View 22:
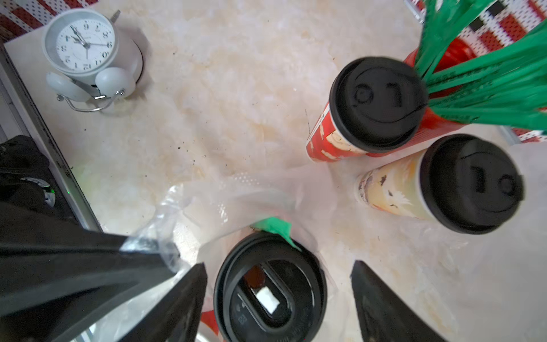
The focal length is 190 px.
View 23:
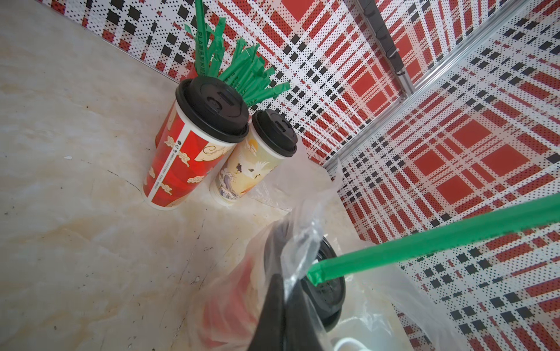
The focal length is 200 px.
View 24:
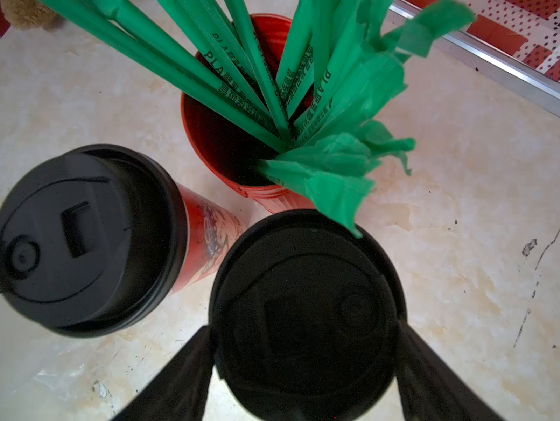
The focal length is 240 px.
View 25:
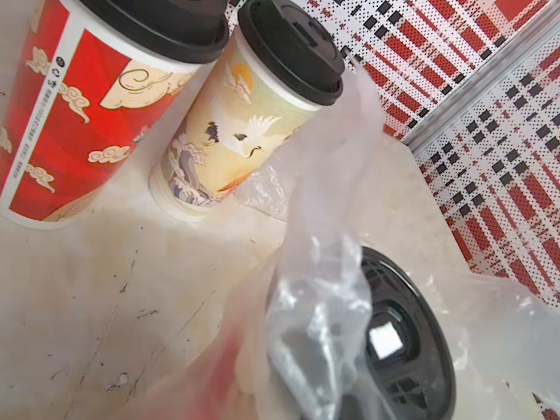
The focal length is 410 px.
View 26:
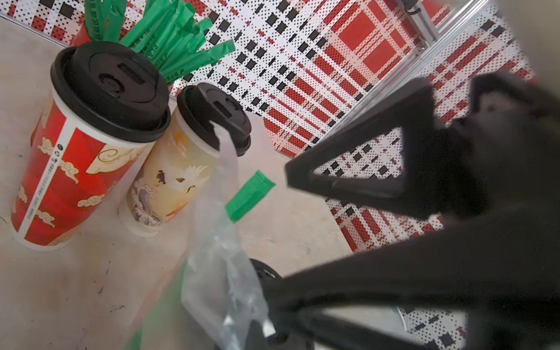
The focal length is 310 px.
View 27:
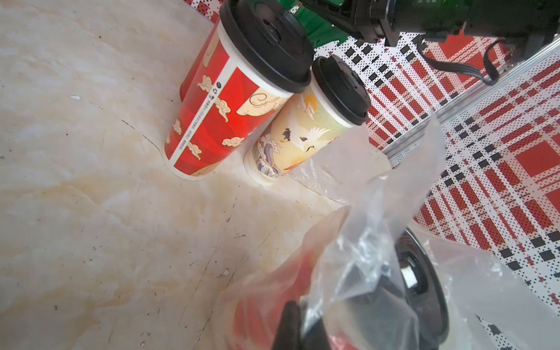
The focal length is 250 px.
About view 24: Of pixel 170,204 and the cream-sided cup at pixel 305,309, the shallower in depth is the cream-sided cup at pixel 305,309.
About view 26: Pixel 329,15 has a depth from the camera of 696 mm.
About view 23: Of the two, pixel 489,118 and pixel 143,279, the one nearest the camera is pixel 143,279.
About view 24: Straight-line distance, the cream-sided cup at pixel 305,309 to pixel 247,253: 32 mm.
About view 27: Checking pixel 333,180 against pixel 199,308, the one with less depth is pixel 199,308.
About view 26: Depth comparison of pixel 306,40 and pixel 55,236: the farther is pixel 306,40.
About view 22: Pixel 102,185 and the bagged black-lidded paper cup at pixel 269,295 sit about 325 mm from each other.
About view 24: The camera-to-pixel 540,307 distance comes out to 232 mm.
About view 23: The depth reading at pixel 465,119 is 661 mm.
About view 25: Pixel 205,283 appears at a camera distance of 351 mm.
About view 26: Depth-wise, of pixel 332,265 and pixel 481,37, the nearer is pixel 332,265.
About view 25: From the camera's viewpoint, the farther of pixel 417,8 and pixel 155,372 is pixel 417,8.
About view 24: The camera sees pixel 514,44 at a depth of 276 mm.
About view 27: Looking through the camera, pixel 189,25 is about 454 mm away.
